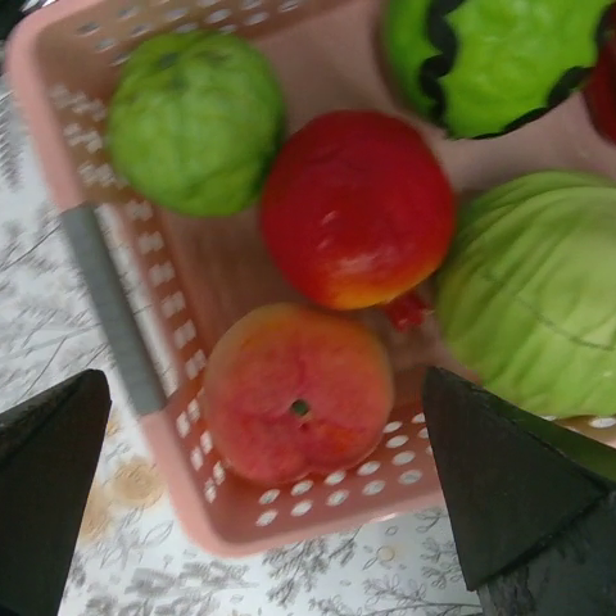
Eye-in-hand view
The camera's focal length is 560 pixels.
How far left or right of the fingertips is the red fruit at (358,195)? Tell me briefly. 32 millimetres to the right.
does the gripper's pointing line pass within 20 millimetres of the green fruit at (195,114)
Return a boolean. False
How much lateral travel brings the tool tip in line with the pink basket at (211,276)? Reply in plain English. 27 millimetres to the left to line up with the pink basket.
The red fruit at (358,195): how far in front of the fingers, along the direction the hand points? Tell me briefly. Still 70 millimetres.
